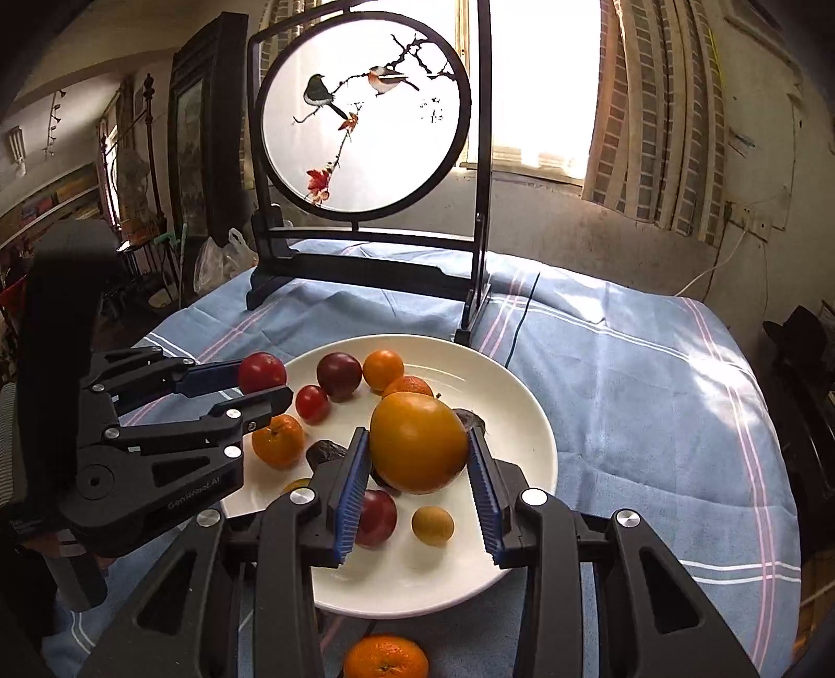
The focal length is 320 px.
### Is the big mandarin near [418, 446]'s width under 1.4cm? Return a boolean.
False

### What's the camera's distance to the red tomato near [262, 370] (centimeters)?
16.7cm

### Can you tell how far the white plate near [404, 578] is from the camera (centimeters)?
16.5cm

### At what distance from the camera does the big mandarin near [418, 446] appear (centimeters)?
10.6cm

